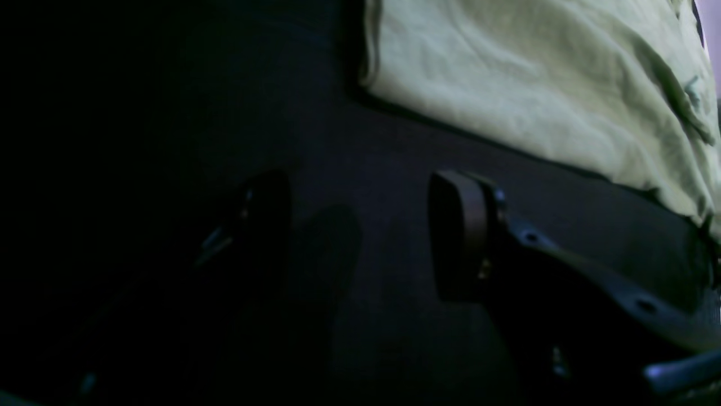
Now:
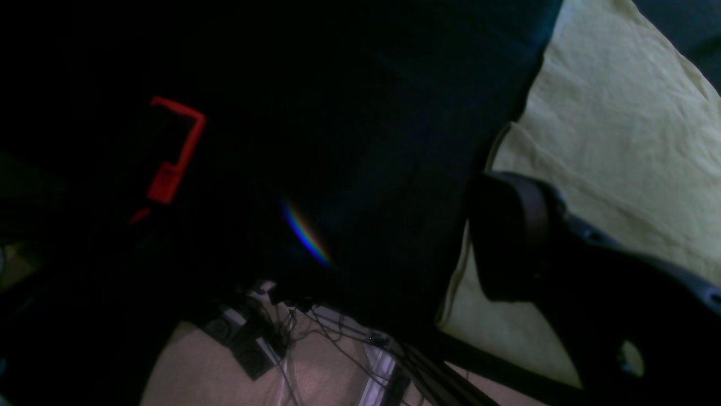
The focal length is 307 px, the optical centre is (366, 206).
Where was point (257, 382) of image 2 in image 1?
out of view
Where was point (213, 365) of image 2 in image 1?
out of view
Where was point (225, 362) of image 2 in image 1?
out of view
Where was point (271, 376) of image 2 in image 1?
out of view
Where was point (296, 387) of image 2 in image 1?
out of view
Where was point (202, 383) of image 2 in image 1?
out of view
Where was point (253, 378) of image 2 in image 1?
out of view
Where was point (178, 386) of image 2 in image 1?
out of view
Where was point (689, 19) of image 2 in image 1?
out of view
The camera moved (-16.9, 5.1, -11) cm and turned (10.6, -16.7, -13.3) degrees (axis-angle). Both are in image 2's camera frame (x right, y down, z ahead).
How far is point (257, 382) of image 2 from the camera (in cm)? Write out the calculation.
In image 1: out of view, so can't triangulate
Estimated depth: about 79.8 cm
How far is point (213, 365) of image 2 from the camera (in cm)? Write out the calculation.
In image 1: out of view, so can't triangulate
Estimated depth: about 78.3 cm
